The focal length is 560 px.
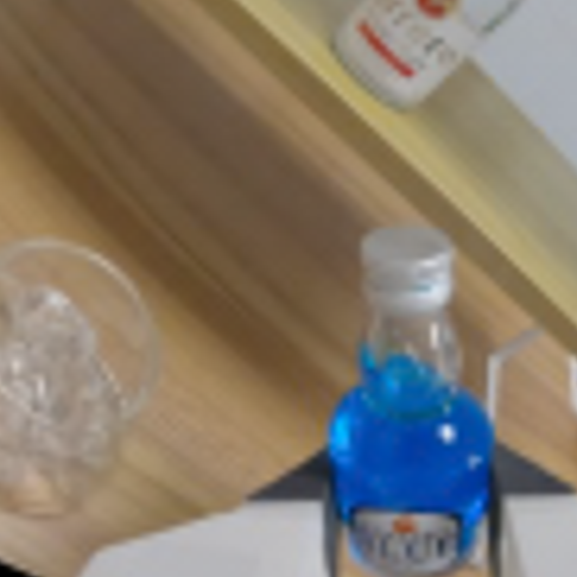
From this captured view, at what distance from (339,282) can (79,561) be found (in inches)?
10.06

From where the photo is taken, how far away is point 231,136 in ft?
1.297

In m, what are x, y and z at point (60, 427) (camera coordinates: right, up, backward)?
(-0.065, -0.041, -0.143)

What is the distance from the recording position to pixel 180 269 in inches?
11.88

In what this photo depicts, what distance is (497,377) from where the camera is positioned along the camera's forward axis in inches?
16.83

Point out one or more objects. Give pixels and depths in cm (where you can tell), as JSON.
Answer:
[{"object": "wooden shelf", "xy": [510, 149]}, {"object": "red label", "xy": [434, 9], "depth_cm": 14.6}]

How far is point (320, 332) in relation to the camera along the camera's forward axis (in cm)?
34.1

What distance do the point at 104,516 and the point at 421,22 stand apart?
0.709 ft

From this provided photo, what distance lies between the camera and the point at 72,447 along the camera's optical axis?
149 mm

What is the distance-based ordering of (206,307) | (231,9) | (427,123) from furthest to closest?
(206,307) > (427,123) > (231,9)

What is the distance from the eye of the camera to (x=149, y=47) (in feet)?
1.272

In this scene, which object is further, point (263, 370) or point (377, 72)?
point (263, 370)

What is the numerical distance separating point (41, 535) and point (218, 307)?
6.36 inches

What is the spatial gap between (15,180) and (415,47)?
0.686 ft

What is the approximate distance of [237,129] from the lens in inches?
15.96

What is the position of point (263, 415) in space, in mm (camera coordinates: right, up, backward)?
(-15, -66, -281)

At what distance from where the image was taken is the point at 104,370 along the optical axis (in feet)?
0.613

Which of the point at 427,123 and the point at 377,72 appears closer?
the point at 377,72
